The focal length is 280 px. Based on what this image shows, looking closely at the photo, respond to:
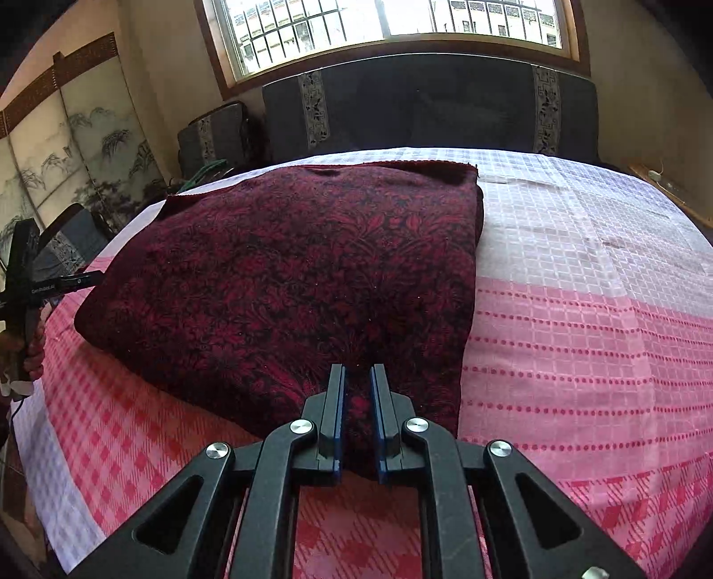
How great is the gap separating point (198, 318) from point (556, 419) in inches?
8.84

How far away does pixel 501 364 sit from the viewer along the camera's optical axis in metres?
0.144

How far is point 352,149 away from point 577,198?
107.7 cm

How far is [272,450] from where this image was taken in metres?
0.066

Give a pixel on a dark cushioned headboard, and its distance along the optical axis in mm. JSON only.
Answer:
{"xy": [428, 106], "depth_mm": 828}

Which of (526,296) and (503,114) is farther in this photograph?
(503,114)

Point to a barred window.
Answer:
(392,27)

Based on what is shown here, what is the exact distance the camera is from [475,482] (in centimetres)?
6.1

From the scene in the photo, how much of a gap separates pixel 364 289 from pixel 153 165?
7.342 feet

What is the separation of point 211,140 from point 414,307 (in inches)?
66.95

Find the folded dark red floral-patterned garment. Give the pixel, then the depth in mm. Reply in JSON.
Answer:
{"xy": [293, 285], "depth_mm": 157}

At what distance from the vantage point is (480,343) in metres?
0.157

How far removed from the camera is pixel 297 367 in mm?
135

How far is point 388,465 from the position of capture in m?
0.065

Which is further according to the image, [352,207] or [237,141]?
[237,141]

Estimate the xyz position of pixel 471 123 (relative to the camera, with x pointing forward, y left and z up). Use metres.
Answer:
(0.797, -0.426, 0.666)

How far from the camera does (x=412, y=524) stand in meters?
0.093

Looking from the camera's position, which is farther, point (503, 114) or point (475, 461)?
point (503, 114)

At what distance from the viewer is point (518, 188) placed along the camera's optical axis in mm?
272

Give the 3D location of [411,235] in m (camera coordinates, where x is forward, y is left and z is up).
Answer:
(0.150, -0.031, 0.038)
